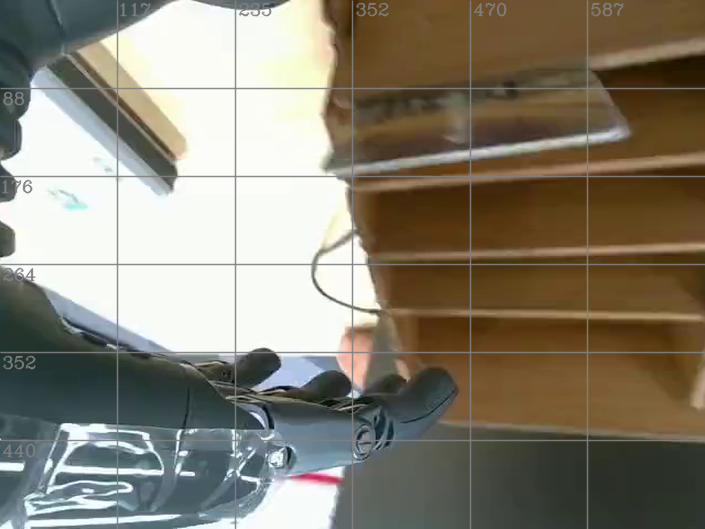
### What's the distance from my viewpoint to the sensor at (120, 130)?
Around 0.245 m.

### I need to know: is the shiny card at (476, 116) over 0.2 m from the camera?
No

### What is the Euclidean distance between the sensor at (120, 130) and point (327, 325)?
approx 0.351 m

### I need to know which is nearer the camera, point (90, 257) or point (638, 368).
Point (638, 368).

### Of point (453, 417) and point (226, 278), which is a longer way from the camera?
It's point (226, 278).

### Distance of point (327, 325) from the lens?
About 0.553 m.

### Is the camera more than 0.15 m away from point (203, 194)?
Yes

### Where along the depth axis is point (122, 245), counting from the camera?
That's 0.408 m.

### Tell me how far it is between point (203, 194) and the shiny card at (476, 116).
roughly 0.262 m

